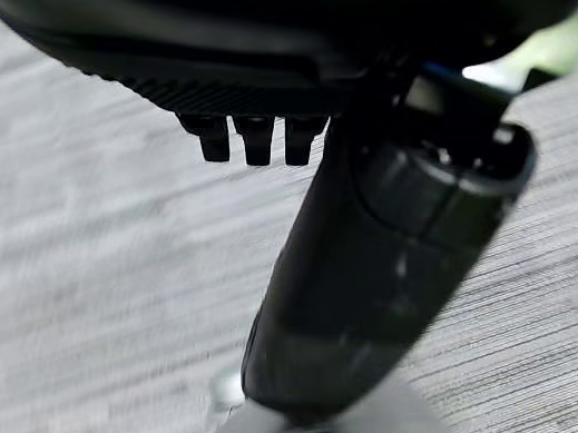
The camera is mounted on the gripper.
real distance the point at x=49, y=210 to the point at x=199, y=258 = 310 mm
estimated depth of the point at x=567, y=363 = 564 mm
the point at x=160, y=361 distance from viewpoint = 578 mm
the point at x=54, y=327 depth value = 596 mm
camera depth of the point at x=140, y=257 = 614 mm
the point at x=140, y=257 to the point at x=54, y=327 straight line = 191 mm
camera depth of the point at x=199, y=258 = 610 mm
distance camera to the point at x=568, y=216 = 604 mm
